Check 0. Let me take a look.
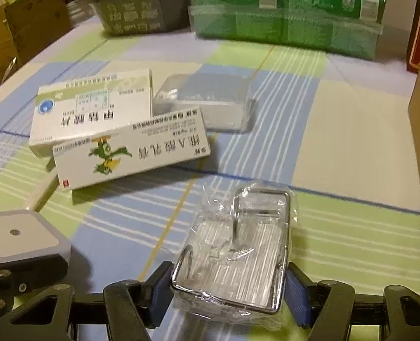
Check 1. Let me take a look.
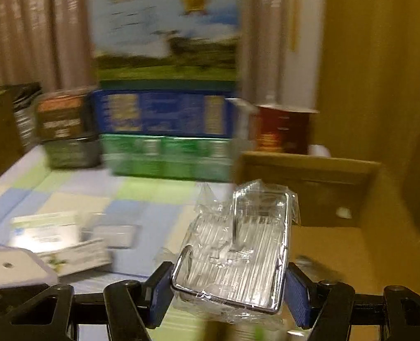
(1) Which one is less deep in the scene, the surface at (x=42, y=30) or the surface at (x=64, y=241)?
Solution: The surface at (x=64, y=241).
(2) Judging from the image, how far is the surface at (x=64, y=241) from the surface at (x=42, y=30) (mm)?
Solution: About 1523 mm.
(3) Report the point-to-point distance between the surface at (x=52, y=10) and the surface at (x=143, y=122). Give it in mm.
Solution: About 1381 mm.
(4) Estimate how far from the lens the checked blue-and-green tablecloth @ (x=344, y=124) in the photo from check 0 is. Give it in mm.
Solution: About 277 mm.
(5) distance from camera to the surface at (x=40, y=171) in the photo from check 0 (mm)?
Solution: About 279 mm.
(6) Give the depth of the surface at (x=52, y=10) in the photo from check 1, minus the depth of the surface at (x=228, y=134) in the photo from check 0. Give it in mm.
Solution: 1120 mm.
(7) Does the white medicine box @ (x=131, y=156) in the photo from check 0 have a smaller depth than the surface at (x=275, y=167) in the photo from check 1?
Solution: Yes.
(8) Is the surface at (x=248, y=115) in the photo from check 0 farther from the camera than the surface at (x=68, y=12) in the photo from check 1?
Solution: No.
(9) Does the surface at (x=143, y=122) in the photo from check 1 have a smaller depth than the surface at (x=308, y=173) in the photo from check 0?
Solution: No.
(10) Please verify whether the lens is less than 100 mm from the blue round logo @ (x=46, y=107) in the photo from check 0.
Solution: No.
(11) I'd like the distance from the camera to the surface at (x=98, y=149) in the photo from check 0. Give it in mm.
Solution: About 233 mm.
